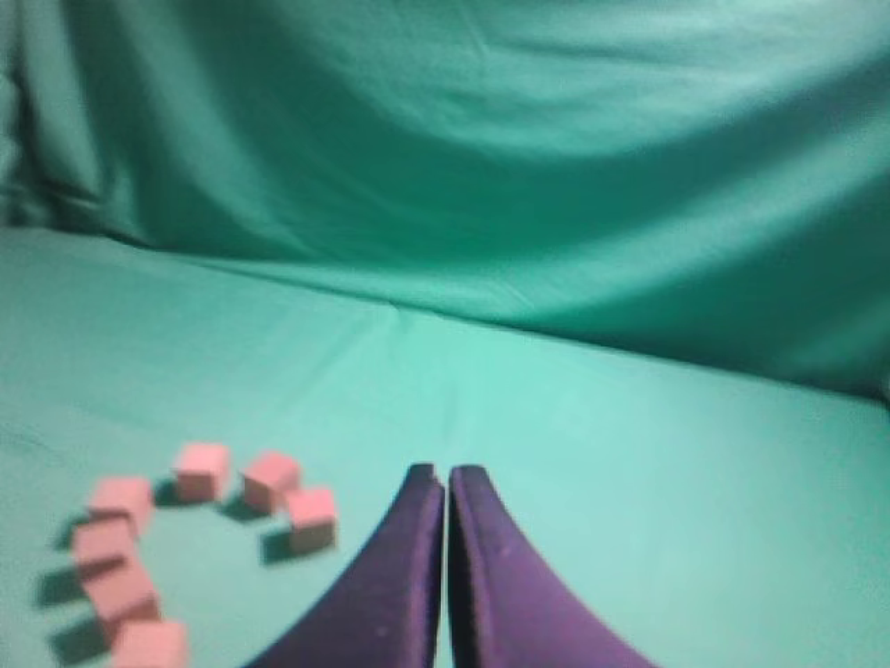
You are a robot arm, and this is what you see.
Query: The cube @ (273, 473) — how long is it?
A) 2.1 cm
B) 4.5 cm
Result: B) 4.5 cm
